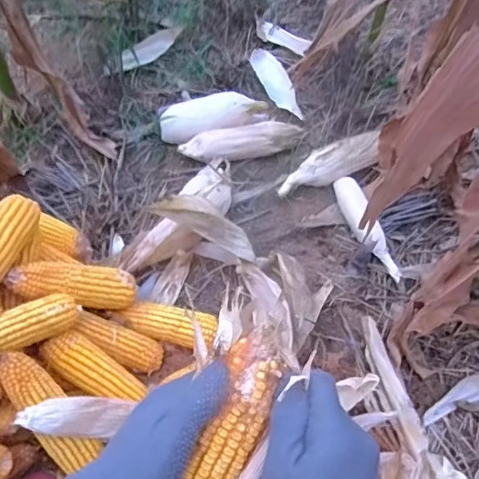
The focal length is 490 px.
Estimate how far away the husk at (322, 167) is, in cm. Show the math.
Edge pixels: (279, 188), (378, 145)
Physical size ~ 22.2 cm
Size in the image = sqrt((378 - 279)**2 + (188 - 145)**2) = 108 px
Depth = focal length * physical size / size in the image = 490 * 22.2 / 108 = 100.7 cm
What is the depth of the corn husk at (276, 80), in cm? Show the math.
Edge pixels: (258, 48), (300, 119)
Physical size ~ 19.5 cm
Size in the image = sqrt((300 - 258)**2 + (119 - 48)**2) = 82 px
Depth = focal length * physical size / size in the image = 490 * 19.5 / 82 = 116.5 cm
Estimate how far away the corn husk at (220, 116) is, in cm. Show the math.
Edge pixels: (160, 135), (267, 104)
Physical size ~ 24.1 cm
Size in the image = sqrt((267 - 160)**2 + (135 - 104)**2) = 111 px
Depth = focal length * physical size / size in the image = 490 * 24.1 / 111 = 106.4 cm
